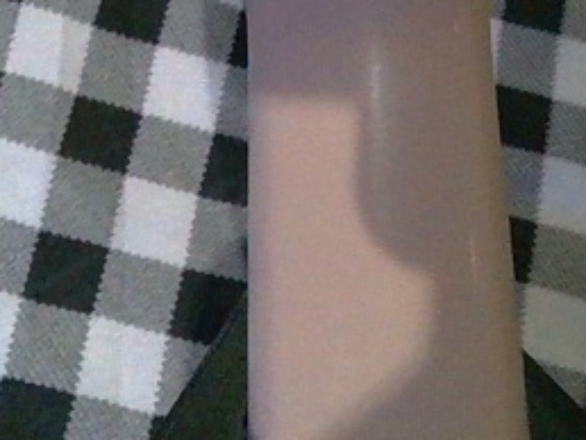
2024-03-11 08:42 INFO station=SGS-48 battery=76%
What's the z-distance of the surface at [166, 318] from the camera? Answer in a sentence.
The surface at [166, 318] has a depth from the camera of 0.129 metres.
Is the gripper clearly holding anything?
can't tell from this view
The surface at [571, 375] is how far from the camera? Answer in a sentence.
The surface at [571, 375] has a depth from the camera of 0.139 metres.
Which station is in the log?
SGS-48
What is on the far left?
black, white and grey checked cloth
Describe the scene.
A smooth beige-grey object runs from top to bottom through the middle of the view, with a lighter patch and faint shiny streaks on it. Behind it is a checked cloth in black, white and grey. Dark shapes show on both sides near the bottom.
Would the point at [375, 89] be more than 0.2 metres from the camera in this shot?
No.
